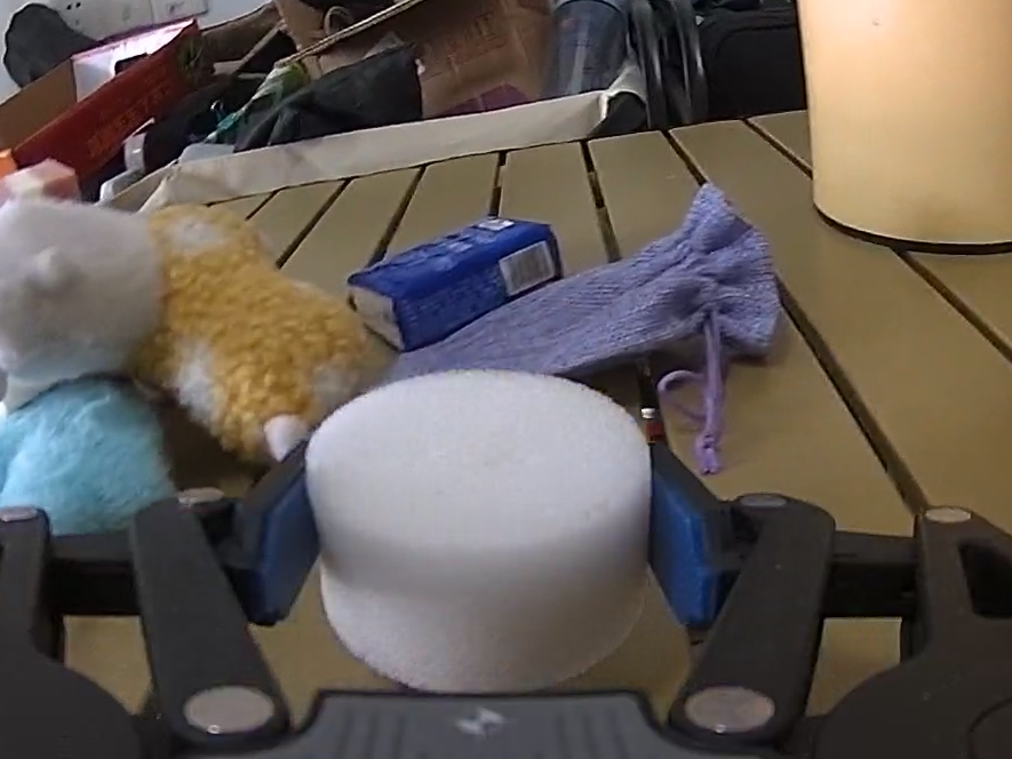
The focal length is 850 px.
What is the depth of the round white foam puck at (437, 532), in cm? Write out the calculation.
True size ~ 4.5 cm
Edge pixels: (319, 532), (647, 532)
Size in the image = 647 - 319 = 328 px
Distance from the camera = focal length * true size / size in the image = 850 * 4.5 / 328 = 11.7 cm
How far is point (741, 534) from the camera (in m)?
0.09
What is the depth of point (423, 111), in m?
0.71
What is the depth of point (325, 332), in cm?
24.4
